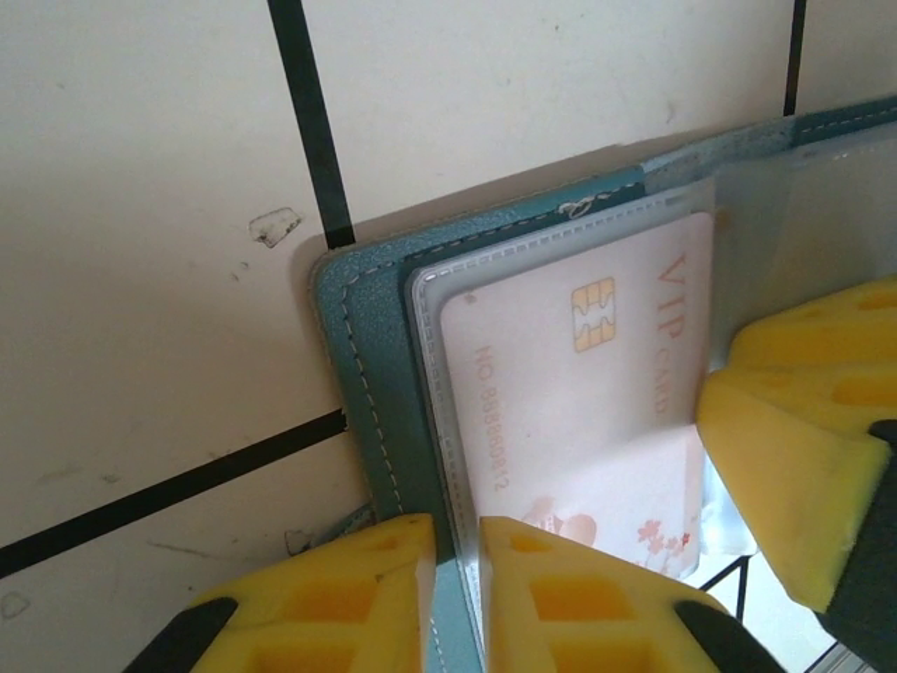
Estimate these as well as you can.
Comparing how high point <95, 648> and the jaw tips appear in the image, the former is lower.
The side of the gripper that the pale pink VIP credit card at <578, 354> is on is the right.
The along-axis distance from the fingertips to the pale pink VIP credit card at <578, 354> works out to 0.6 inches.
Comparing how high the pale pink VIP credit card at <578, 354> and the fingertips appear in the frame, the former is higher.
